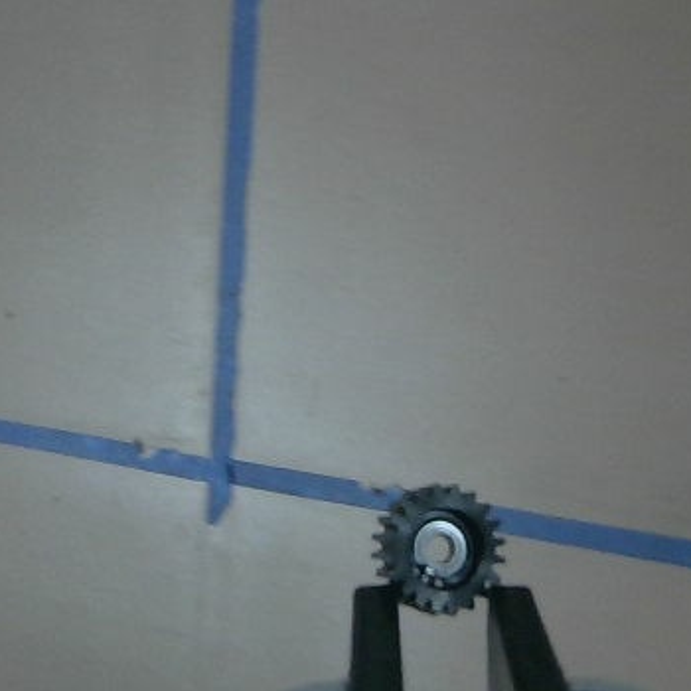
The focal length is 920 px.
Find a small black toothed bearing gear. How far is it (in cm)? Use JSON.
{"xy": [439, 541], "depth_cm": 16.6}
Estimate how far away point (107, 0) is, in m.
0.331
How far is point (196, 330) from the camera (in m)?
0.344
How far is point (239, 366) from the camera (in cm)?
34.2
